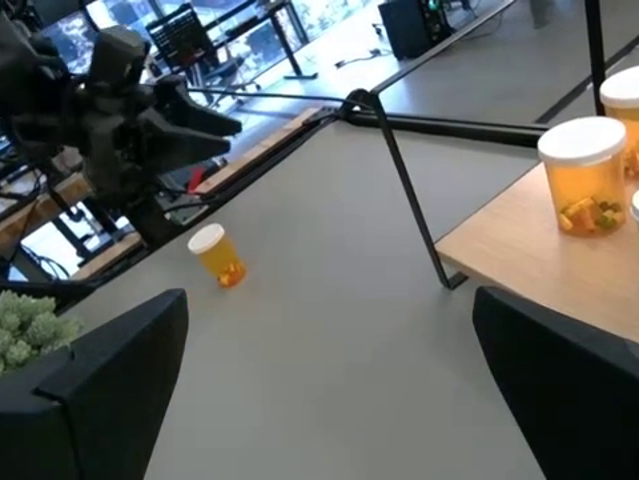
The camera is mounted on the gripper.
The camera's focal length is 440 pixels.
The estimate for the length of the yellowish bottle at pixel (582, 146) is 7.5 cm.
